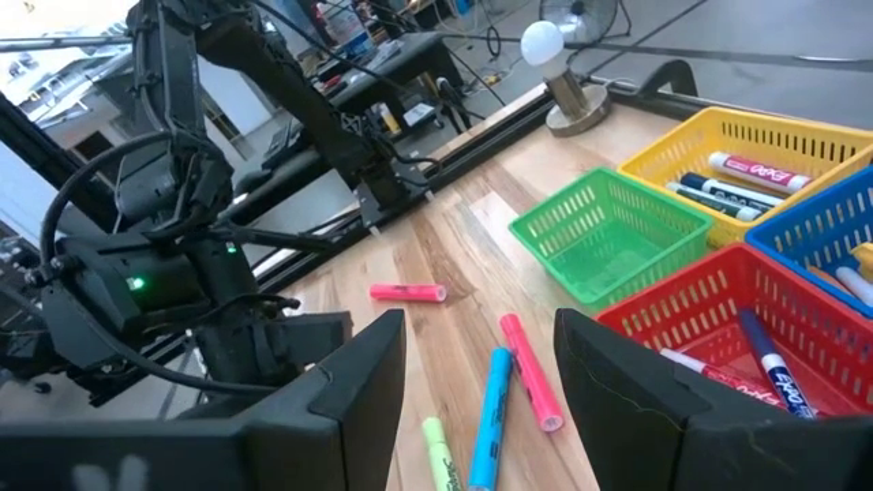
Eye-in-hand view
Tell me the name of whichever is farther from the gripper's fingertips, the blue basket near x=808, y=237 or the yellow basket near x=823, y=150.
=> yellow basket
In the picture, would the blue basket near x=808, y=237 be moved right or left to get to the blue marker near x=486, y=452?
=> left
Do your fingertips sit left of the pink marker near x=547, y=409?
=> yep
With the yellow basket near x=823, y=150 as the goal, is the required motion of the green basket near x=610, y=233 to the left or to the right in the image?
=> right
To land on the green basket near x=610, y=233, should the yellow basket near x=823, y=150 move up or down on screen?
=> down
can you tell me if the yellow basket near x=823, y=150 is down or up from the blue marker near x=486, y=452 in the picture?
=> up
